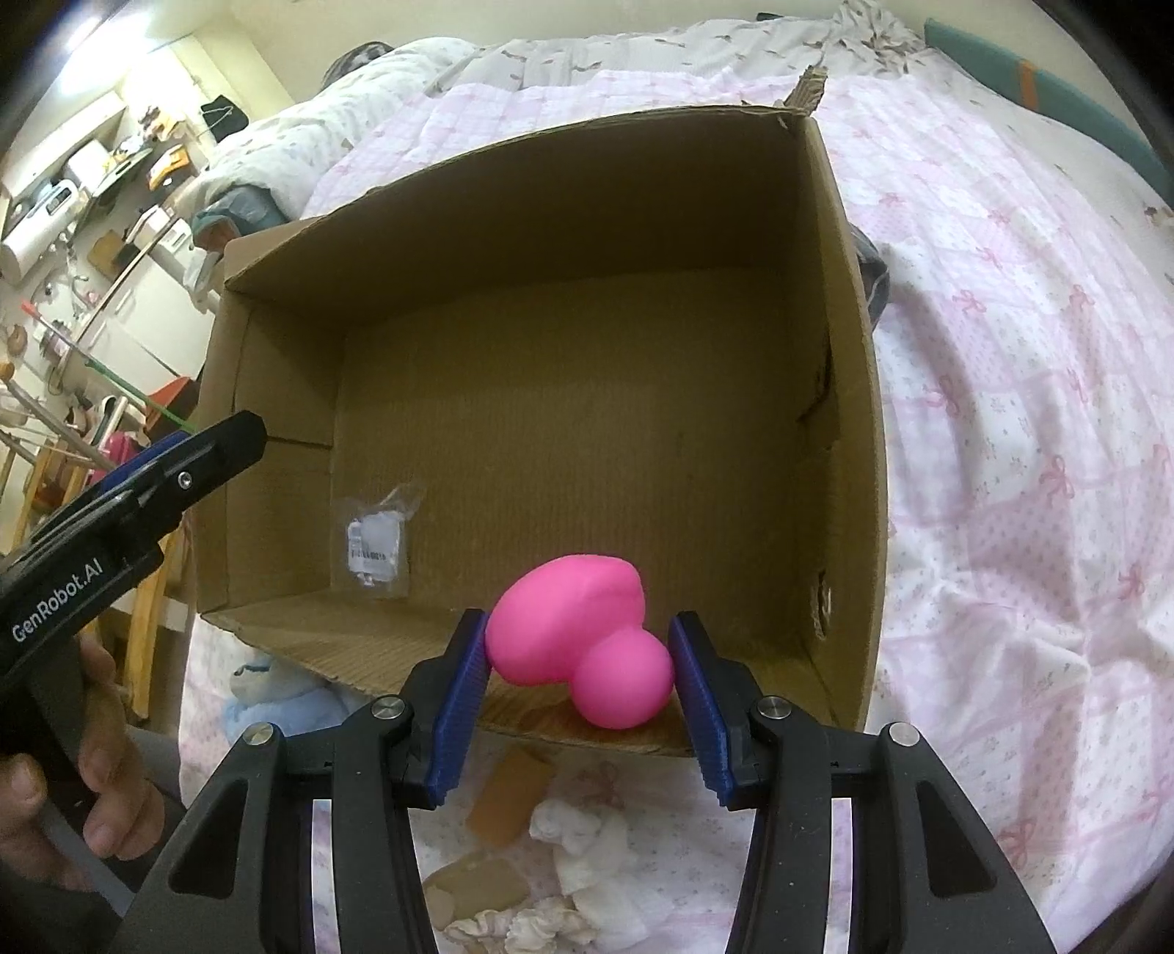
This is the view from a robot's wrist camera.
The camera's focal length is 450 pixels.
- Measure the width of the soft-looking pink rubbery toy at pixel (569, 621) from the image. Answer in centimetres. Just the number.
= 3.6
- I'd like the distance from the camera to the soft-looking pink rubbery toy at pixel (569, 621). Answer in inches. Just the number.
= 3.9
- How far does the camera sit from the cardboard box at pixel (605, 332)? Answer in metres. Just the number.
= 0.207
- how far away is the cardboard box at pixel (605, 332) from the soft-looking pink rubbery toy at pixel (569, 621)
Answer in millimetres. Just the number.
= 155
